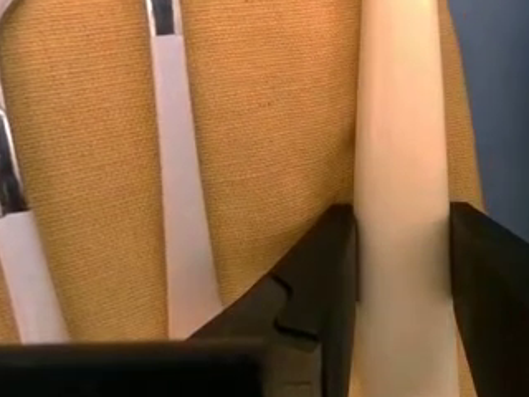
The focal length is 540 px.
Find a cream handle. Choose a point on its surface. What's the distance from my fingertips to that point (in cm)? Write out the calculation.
Where the fingertips would meet: at (394, 222), depth ≈ 11.0 cm
Cream handle: at (409, 346), depth ≈ 9.7 cm
Forward = object depth - fingertip depth = 9.7 - 11.0 = -1.3 cm
Right of the fingertips ≈ 0.2 cm
Down from the fingertips ≈ 2.1 cm
Straight-line distance = sqrt(forward^2 + right^2 + down^2) = sqrt((-1.3)^2 + 0.2^2 + 2.1^2) = 2.5 cm
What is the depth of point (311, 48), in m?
0.104
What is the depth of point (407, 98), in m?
0.101
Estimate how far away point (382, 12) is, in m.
0.102
